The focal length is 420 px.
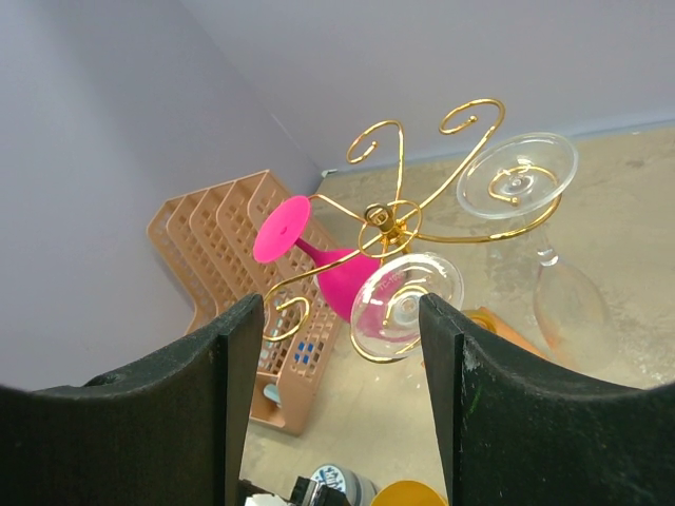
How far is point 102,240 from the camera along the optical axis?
30.19 inches

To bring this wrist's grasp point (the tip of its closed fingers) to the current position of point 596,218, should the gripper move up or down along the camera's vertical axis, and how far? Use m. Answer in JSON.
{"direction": "up", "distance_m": 0.073}

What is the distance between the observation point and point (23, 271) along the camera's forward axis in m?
0.681

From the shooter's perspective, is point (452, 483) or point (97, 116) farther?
point (97, 116)

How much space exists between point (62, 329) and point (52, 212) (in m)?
0.206

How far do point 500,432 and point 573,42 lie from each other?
2.320 ft

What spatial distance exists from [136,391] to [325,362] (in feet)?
2.159

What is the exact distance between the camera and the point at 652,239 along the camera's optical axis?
1.715ft

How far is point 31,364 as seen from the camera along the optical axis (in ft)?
2.272

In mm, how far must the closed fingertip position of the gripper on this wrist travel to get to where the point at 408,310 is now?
92

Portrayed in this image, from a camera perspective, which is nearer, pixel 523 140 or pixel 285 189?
pixel 523 140

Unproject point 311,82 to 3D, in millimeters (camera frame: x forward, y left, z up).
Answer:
(888, 71, 379)

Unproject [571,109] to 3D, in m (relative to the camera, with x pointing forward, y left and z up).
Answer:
(0.690, -0.381, 0.252)

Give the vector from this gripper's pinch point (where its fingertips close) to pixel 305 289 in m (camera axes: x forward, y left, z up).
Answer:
(0.553, 0.065, -0.036)

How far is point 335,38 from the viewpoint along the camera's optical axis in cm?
76.7

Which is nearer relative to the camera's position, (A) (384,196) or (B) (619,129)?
(B) (619,129)

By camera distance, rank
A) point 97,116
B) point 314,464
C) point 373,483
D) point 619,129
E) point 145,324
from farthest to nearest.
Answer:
point 145,324 > point 97,116 > point 619,129 > point 314,464 > point 373,483

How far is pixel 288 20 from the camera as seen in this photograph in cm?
77.8

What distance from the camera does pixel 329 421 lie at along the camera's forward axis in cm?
63.8

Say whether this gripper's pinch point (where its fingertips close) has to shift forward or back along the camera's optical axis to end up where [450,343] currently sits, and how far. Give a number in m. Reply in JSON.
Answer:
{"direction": "back", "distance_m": 0.044}

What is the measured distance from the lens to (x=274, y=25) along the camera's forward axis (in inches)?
31.52

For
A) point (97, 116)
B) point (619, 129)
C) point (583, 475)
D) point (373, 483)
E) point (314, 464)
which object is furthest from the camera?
point (97, 116)

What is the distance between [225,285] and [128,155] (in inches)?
12.24

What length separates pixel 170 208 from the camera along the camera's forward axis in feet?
2.728

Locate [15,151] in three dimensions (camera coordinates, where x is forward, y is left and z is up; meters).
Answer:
(0.668, 0.538, 0.176)

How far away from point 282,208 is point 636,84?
579 mm

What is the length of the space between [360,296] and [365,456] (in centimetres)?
40.8
